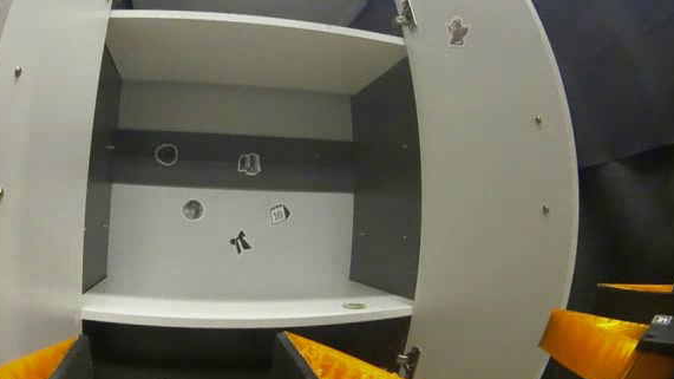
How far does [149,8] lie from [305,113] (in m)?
0.39

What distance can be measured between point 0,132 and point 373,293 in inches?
22.91

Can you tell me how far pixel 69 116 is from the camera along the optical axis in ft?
0.94

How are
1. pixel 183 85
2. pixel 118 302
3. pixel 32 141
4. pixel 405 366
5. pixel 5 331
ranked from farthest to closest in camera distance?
1. pixel 183 85
2. pixel 405 366
3. pixel 118 302
4. pixel 32 141
5. pixel 5 331

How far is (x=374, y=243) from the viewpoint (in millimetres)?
673

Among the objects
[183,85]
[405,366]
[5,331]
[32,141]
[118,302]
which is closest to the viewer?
[5,331]

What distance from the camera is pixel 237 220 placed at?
26.32 inches

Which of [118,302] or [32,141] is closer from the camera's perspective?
[32,141]

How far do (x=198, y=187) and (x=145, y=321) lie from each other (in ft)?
1.08

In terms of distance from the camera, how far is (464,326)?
435mm

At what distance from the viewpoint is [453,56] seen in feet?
1.55

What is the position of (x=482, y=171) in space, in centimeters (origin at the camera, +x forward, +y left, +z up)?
(44.2, -18.2, 2.1)

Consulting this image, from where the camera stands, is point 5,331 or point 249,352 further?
point 249,352

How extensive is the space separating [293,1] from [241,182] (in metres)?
0.40

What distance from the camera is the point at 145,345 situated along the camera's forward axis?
1.898ft

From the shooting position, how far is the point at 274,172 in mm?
697

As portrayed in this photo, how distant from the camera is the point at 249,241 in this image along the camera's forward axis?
2.219 feet

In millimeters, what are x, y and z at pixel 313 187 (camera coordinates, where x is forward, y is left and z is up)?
(726, 45, 5)

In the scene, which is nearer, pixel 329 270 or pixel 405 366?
pixel 405 366

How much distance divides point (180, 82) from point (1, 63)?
0.52 meters

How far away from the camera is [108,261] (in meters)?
0.57

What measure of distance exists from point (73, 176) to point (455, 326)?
49.9cm

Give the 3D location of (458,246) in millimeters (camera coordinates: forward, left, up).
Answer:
(472, -163, -81)
